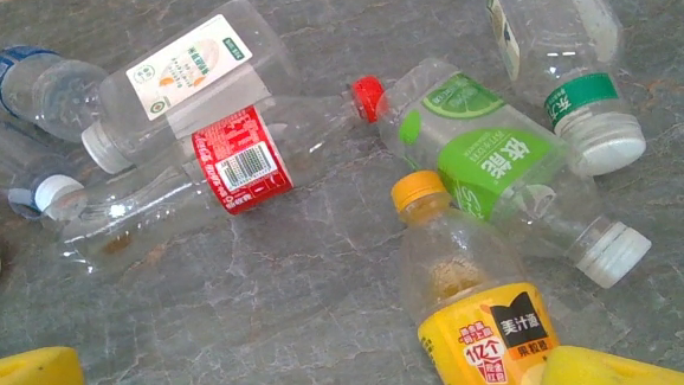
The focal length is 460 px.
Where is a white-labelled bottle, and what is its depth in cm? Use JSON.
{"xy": [189, 62], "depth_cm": 34.4}
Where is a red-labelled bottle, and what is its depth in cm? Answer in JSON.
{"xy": [237, 156], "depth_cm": 28.4}
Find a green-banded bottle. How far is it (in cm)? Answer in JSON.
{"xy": [561, 32], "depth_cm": 27.6}
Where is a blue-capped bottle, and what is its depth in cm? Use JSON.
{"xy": [33, 89], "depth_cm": 34.1}
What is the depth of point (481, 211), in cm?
25.5
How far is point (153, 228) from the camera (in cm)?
31.3
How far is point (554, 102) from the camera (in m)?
0.27
